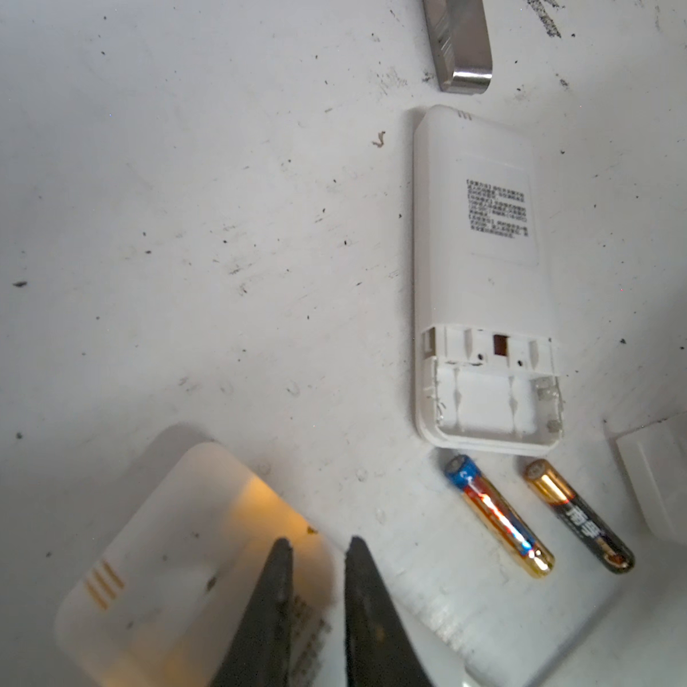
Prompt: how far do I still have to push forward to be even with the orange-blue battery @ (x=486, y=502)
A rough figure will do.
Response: About 26 mm, forward only.

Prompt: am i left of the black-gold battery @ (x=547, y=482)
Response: Yep.

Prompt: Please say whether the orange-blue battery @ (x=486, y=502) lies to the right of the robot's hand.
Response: Yep.

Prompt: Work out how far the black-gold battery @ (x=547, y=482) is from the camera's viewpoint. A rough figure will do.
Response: Approximately 133 mm.

